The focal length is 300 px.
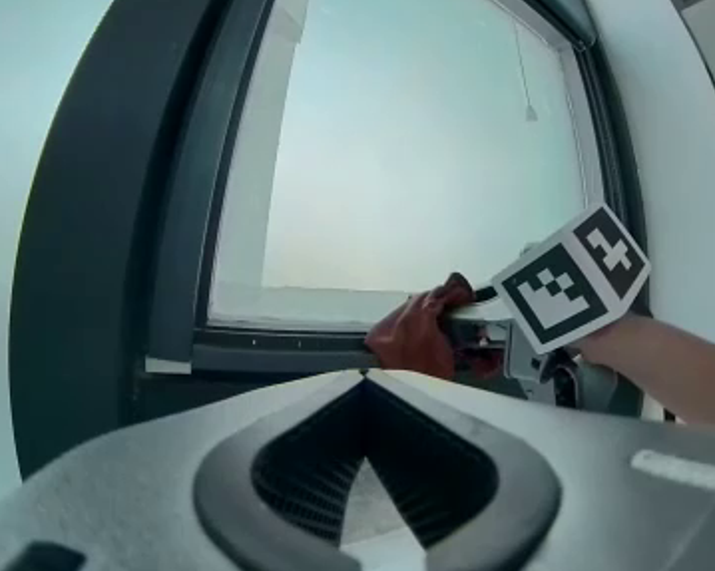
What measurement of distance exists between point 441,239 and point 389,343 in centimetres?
19.7

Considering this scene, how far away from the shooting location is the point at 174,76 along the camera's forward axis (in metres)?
0.157

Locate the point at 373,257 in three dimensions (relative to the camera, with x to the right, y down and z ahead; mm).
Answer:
(19, -33, 358)

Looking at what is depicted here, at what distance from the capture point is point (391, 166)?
1.203 feet

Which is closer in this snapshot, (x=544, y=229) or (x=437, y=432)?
(x=437, y=432)

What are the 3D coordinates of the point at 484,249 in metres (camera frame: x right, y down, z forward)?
(0.196, -0.051, 0.441)

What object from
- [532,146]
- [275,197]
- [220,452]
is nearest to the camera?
[220,452]

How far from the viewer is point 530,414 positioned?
0.077m

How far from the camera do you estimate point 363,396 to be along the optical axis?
0.107m

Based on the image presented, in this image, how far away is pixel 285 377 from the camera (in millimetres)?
243

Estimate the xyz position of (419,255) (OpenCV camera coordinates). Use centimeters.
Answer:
(8.0, -3.8, 38.6)

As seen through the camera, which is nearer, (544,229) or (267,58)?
(267,58)

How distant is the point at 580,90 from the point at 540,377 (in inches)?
32.18

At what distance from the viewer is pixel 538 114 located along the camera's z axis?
1.741 ft

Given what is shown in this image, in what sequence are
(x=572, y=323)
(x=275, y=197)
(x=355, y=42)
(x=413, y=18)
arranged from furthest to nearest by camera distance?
(x=413, y=18), (x=355, y=42), (x=275, y=197), (x=572, y=323)

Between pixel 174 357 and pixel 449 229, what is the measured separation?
0.358 metres

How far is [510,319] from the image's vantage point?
0.213m

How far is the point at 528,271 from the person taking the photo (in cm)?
17.9

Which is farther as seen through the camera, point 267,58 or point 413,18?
point 413,18

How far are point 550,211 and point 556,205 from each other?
0.033m

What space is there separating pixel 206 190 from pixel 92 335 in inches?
4.83

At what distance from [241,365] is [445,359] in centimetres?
17.2

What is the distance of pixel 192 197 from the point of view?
19.5 cm
